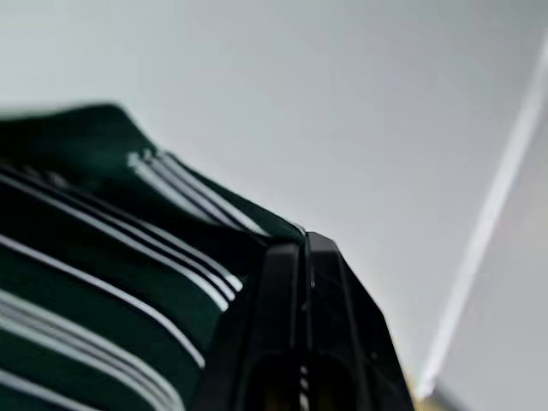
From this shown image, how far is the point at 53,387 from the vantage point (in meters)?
0.157

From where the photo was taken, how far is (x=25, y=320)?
0.475 ft

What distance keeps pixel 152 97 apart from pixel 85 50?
0.041m

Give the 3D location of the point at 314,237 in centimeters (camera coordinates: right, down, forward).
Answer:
(1.1, 0.5, 8.4)

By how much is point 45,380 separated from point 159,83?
0.198 meters

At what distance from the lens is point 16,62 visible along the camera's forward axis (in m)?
0.138

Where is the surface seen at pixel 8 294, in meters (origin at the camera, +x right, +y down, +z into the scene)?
(-0.148, 0.040, 0.139)

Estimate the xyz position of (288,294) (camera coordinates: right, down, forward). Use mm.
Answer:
(2, 18, 64)

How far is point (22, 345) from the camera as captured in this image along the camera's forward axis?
148mm

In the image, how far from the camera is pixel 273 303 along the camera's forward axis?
62 millimetres

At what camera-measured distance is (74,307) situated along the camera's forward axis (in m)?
0.150

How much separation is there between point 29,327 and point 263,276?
16.7cm

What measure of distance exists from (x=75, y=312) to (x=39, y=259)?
0.036 meters

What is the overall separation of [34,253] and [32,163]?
5.0 centimetres

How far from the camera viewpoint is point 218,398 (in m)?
0.049

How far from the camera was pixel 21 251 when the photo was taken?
13.7cm

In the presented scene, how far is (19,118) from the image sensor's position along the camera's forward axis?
0.395 ft
